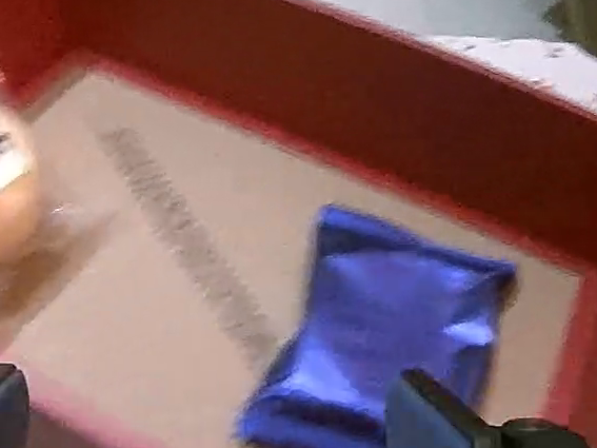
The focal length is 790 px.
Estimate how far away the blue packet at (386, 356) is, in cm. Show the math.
True span ~ 6.4 cm
Edge pixels: (298, 326), (484, 390)
Span in pixels = sqrt((484 - 298)**2 + (390 - 326)**2) = 197 px
Distance from the camera = focal length * true span / span in pixels = 790 * 6.4 / 197 = 25.7 cm
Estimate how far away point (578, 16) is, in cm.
70.9
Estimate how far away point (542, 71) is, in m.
0.382
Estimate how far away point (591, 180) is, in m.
0.266
